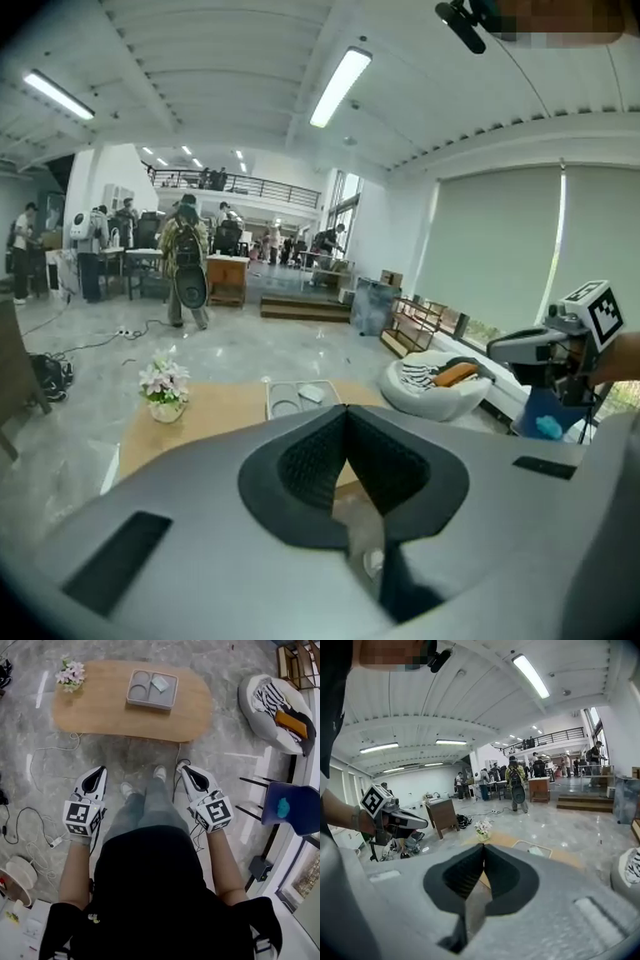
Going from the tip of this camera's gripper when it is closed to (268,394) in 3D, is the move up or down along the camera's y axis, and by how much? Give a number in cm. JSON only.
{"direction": "down", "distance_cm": 21.9}

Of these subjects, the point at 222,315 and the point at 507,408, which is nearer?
the point at 507,408

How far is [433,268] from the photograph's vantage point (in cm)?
237.4

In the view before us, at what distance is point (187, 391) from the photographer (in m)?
0.54

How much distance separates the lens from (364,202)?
12.787ft

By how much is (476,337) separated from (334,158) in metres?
3.57

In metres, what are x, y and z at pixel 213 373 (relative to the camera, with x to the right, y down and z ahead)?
(-0.903, 0.456, 1.481)

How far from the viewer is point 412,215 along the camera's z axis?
8.186 ft

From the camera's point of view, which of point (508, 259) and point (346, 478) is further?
point (508, 259)

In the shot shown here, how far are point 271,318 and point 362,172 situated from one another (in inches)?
119.37

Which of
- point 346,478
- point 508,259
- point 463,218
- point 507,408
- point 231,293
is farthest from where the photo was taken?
point 231,293

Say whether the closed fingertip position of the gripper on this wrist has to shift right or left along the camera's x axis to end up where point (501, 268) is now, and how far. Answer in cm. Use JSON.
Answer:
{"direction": "right", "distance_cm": 189.4}

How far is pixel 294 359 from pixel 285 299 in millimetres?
1566

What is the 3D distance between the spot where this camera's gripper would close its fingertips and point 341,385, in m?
0.85

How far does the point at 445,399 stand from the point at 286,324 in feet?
7.18

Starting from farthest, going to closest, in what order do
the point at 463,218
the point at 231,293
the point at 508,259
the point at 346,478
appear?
the point at 231,293
the point at 463,218
the point at 508,259
the point at 346,478

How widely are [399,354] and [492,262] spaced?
1.58m

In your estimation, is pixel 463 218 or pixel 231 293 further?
pixel 231 293

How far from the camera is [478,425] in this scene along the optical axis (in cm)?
121.2

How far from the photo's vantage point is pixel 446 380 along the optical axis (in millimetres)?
1336

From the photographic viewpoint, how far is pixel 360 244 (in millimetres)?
4033

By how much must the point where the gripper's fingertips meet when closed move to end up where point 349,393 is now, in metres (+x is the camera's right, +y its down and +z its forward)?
(0.115, 0.303, 0.758)

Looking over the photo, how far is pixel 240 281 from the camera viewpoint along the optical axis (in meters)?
2.88

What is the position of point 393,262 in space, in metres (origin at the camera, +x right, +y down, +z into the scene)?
(1.235, -0.998, 2.977)

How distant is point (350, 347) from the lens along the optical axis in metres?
2.36

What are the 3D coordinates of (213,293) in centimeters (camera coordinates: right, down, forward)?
(-181.6, -44.3, 301.6)

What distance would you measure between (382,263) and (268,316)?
2196mm
